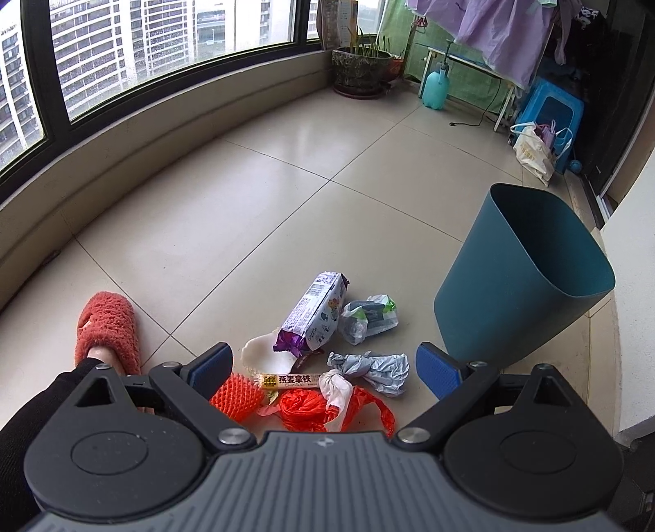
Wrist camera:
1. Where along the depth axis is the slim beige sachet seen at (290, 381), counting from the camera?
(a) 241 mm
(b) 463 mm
b
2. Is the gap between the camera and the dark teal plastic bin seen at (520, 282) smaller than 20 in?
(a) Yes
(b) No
a
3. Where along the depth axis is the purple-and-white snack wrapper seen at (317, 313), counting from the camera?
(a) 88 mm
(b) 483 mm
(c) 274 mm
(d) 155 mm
b
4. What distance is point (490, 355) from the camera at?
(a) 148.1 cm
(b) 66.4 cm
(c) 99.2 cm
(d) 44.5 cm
d
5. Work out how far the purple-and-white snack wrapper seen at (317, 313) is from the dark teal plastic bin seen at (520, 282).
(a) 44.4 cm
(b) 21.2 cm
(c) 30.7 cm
c
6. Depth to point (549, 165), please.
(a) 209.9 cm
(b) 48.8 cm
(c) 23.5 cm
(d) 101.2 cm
d
